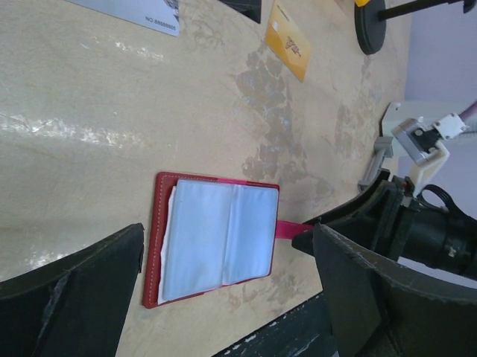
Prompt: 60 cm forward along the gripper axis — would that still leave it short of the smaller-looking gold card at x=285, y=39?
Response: Nope

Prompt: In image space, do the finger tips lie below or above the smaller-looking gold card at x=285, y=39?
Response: Below

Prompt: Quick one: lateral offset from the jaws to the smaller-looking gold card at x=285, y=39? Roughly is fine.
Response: Right by 2 in

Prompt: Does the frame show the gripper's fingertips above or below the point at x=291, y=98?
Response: Below

